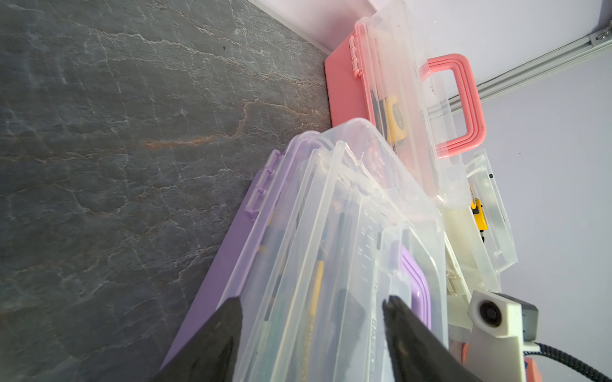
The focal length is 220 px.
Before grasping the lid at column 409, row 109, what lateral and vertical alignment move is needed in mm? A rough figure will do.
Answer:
119 mm right / 51 mm up
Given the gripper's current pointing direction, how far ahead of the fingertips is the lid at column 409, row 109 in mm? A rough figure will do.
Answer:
203 mm
